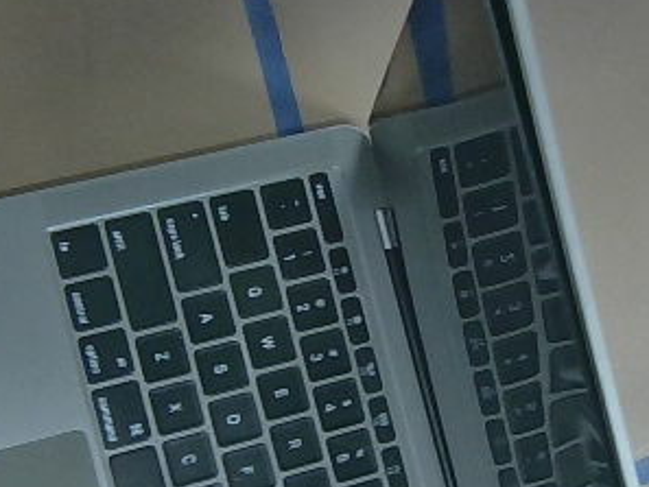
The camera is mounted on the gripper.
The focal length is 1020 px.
[request] What is the distance between the spot at pixel (455, 398) and the spot at pixel (265, 234), measured point to point in cm? Round it. Answer in JSON.
[reply] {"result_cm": 10}
[request] The spot at pixel (455, 398) or the spot at pixel (599, 407): which one is nearer the camera? Answer in JSON.
[reply] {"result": "spot at pixel (599, 407)"}
[request] How much is the distance from the spot at pixel (599, 407) to the spot at pixel (97, 134) in cm? Round it. Answer in JSON.
[reply] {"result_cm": 24}
[request] Work out whether the spot at pixel (484, 143) or the spot at pixel (245, 468) is the more distant one. Answer in JSON.
[reply] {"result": "spot at pixel (245, 468)"}
